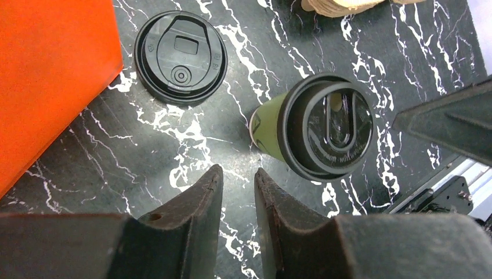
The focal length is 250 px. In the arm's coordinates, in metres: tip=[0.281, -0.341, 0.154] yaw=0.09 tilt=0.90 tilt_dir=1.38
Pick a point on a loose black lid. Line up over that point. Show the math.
Loose black lid: at (180, 57)
Where the gripper would land: (197, 154)
Error right in the image: about -0.023 m
Error up in the image: about 0.092 m
Image right, in the arm's axes = (cos(yaw), sin(yaw)) = (cos(0.09), sin(0.09)) = (0.996, 0.090)
Image up, in the arm's axes = (-sin(yaw), cos(yaw)) = (-0.090, 0.996)
Move = error right * image right + error up * image up = -0.023 * (0.996, 0.090) + 0.092 * (-0.090, 0.996) = (-0.031, 0.090) m
Goal = tip + move = (0.281, -0.341) + (-0.031, 0.090) = (0.250, -0.251) m
Distance to move = sqrt((-0.031)^2 + 0.090^2) = 0.095 m
Lined up before moving (within 0.02 m)? 0.095 >= 0.02, so no
